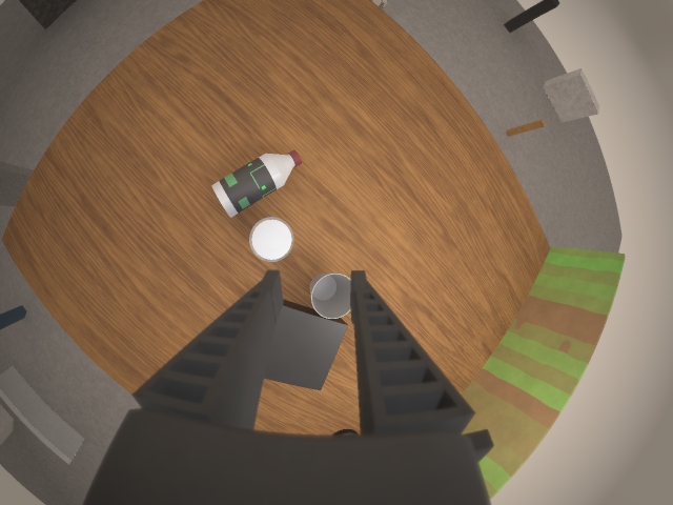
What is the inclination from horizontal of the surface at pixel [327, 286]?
0°.
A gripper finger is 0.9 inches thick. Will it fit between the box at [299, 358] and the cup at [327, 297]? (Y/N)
N.
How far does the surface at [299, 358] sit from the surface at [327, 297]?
5.3 inches.
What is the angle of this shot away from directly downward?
18°.
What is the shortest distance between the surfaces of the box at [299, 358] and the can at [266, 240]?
2.9 inches.
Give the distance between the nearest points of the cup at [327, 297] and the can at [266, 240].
2.9 inches.
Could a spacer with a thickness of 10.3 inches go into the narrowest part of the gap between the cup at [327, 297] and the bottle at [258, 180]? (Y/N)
N.
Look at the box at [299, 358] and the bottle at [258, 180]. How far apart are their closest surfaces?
6.1 inches.
